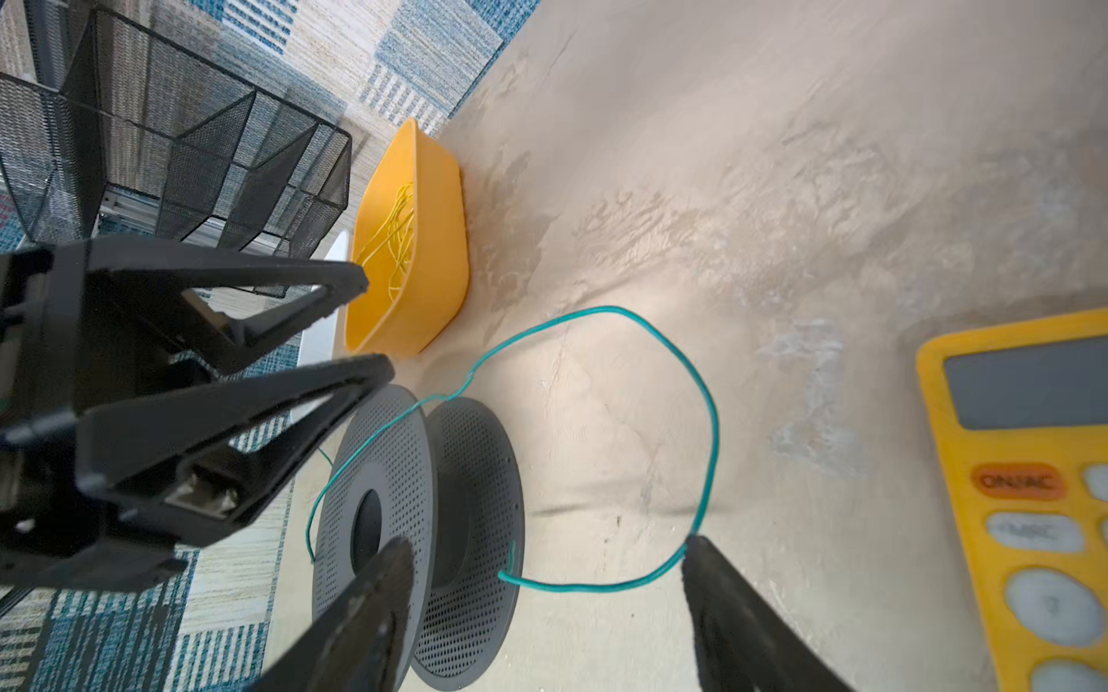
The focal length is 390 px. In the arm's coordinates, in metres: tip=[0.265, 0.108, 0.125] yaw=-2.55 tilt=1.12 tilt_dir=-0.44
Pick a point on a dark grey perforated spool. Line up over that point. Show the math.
Dark grey perforated spool: pixel (419, 508)
Spot straight below the gripper: (735, 545)
Gap right in the picture ≈ -0.152 m
Gap up in the picture ≈ 0.016 m
Picture right, in the arm's axes = (cos(yaw), sin(yaw)) = (cos(-2.55), sin(-2.55)) = (-0.830, -0.558)
Picture up, in the arm's axes = (-sin(yaw), cos(yaw)) = (0.558, -0.830)
Move = gap right × picture right + gap up × picture up = -0.152 × (-0.830, -0.558) + 0.016 × (0.558, -0.830) = (0.135, 0.072) m
Goal = tip + move = (0.265, 0.108) + (0.135, 0.072) = (0.400, 0.180) m
Length of the move = √(0.135² + 0.072²) = 0.153 m
Lined up before moving (within 0.02 m)? 0.153 ≥ 0.02, so no
